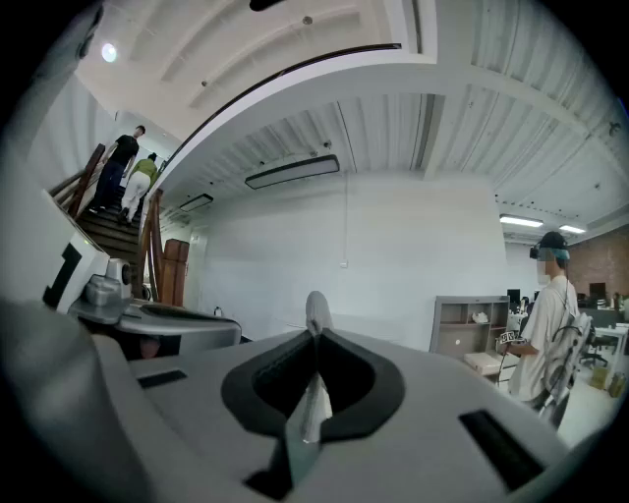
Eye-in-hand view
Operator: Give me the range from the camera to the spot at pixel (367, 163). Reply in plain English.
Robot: The spot at pixel (367, 163) sits 67 in from the camera.
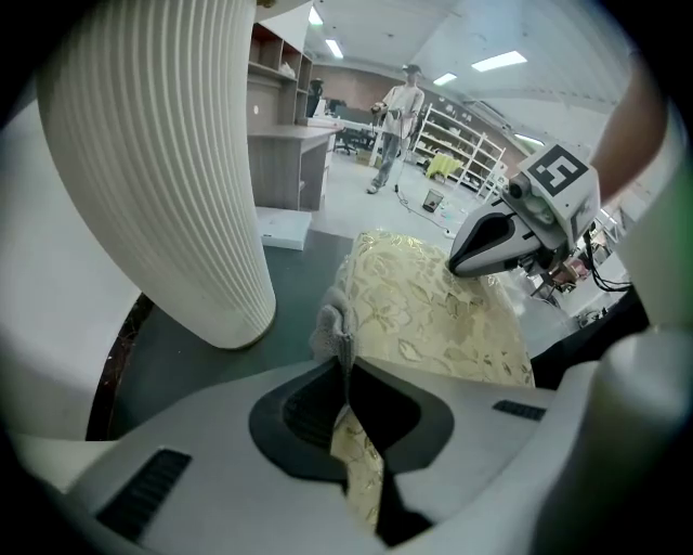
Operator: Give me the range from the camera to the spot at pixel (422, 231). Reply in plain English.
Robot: The spot at pixel (422, 231) sits 70 in from the camera.
